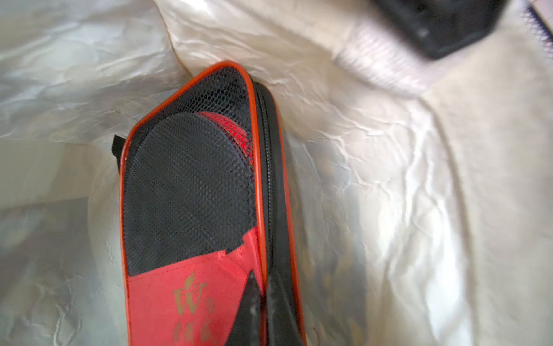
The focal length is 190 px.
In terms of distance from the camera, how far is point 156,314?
0.457ft

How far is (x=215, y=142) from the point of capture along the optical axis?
119mm

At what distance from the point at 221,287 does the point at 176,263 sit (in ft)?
0.133

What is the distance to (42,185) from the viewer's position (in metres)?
0.241

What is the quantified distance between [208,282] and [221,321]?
0.021m

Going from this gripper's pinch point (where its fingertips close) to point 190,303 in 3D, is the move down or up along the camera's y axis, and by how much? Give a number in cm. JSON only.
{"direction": "down", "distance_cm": 2.9}

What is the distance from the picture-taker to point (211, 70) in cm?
11.7

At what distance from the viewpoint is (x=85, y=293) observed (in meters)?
0.234

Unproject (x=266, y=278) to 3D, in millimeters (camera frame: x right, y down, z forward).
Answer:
(0, 45, 86)

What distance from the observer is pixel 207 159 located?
123 mm

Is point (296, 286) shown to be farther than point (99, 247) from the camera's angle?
No

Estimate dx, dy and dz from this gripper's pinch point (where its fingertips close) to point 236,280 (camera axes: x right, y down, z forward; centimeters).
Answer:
(-2.2, 0.7, 1.6)

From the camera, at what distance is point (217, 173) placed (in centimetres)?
12.0

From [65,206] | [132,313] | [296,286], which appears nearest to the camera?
[296,286]

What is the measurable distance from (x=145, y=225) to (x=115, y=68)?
4.28 inches

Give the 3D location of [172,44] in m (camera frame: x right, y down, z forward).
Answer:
(-0.062, -0.078, 0.127)

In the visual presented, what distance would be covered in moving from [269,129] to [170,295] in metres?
0.126

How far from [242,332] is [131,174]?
16.4 centimetres

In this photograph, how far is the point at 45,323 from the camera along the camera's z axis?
21.1cm

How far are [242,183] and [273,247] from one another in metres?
0.037

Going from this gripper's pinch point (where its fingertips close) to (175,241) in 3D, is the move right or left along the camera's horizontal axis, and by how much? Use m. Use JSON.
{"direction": "left", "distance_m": 0.070}

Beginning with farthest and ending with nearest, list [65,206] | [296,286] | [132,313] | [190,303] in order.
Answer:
[65,206] → [132,313] → [190,303] → [296,286]

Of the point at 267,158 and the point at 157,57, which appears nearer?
the point at 267,158

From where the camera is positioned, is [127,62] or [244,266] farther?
[127,62]

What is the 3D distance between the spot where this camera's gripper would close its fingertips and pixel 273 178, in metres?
0.048

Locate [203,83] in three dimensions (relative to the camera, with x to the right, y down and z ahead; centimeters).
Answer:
(-4.1, -5.2, 12.5)

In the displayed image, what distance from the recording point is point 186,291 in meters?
0.128
